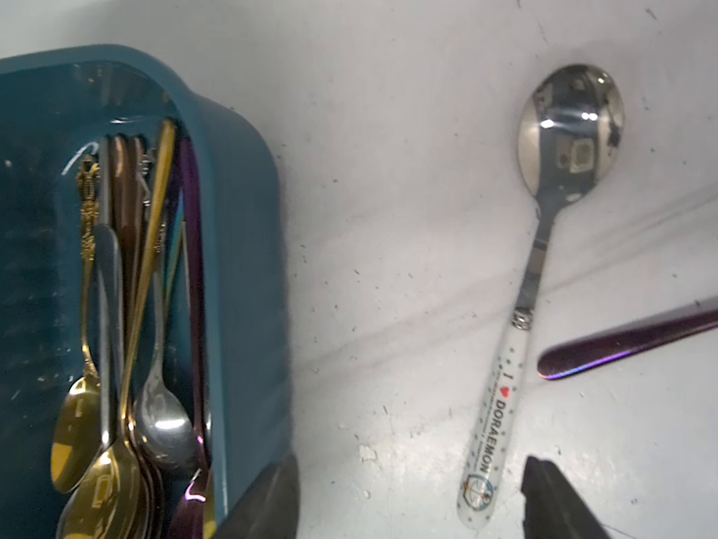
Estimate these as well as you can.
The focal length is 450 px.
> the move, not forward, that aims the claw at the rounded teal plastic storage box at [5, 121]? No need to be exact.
Left 19 cm; up 4 cm.
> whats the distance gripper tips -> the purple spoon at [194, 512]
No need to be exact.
17 cm.
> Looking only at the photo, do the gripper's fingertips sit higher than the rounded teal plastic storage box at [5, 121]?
No.
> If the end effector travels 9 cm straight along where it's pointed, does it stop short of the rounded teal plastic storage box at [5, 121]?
Yes.
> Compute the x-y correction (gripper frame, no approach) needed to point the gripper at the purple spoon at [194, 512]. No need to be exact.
Left 10 cm; down 12 cm.
